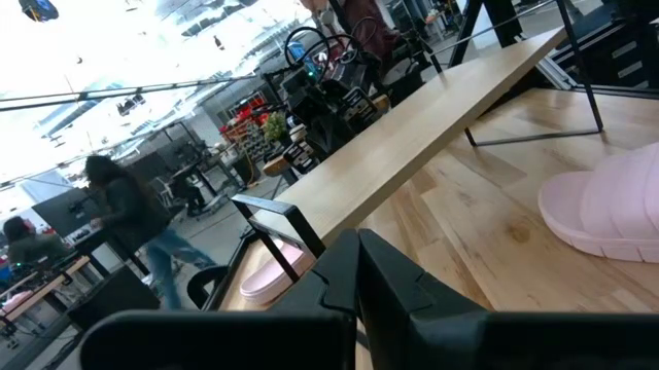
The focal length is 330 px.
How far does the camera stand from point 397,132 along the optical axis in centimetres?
39.1

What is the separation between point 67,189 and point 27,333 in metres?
1.653

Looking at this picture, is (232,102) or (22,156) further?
(232,102)

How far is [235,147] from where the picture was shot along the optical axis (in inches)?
193.60

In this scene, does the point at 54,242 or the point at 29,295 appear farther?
the point at 54,242

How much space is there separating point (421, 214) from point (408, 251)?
86mm

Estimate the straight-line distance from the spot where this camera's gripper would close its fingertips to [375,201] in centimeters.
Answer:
16.8

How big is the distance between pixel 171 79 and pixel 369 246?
16.580 ft

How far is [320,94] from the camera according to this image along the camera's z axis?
0.613m

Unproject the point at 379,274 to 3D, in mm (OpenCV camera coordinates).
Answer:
(11, 20, 76)

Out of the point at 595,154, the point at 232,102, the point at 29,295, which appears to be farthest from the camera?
the point at 232,102

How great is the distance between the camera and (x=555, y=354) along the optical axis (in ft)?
0.121

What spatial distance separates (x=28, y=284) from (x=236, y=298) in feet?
12.034

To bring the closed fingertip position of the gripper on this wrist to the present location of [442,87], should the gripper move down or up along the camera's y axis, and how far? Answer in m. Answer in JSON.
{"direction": "up", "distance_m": 0.159}

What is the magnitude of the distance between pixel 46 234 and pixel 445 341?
4.457 m

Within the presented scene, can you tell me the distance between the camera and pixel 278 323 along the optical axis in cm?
3.5

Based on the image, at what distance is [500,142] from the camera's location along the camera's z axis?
0.564 metres

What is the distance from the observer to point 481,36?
26.56 inches

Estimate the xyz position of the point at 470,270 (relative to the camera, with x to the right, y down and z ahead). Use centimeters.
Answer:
(14.6, 8.8, 35.2)

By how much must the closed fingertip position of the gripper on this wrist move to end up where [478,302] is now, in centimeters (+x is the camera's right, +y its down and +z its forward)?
(12.7, 8.9, 20.1)

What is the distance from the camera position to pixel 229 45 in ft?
14.921

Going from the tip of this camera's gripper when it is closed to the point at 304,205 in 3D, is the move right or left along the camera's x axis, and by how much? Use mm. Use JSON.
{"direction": "left", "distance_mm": 38}

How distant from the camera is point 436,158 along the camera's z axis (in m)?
0.662

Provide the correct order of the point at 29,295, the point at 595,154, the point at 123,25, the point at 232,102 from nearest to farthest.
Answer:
1. the point at 595,154
2. the point at 29,295
3. the point at 123,25
4. the point at 232,102

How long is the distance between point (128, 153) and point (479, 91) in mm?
5019

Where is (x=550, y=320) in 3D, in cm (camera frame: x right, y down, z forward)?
(2.3, 1.4, 3.5)

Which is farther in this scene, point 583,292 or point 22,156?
point 22,156
